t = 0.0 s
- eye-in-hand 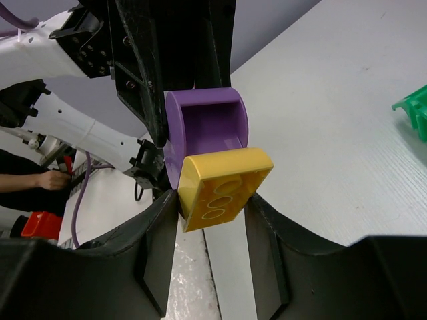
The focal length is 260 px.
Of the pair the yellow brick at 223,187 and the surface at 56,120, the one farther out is the surface at 56,120.
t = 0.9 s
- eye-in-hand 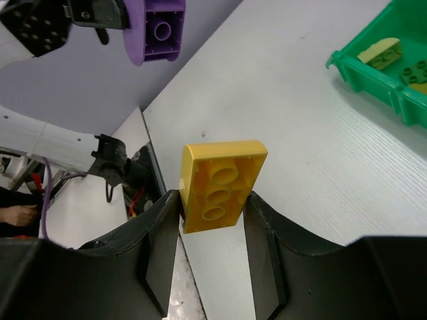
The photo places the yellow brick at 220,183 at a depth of 116 millimetres.
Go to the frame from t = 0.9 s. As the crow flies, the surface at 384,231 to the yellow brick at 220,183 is 274 millimetres.
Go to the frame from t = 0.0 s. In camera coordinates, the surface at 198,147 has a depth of 122 millimetres.
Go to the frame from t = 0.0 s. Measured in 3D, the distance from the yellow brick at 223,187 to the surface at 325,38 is 599 millimetres.
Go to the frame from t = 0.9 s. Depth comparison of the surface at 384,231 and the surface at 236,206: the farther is the surface at 384,231.
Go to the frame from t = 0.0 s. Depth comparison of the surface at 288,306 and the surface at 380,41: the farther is the surface at 380,41.
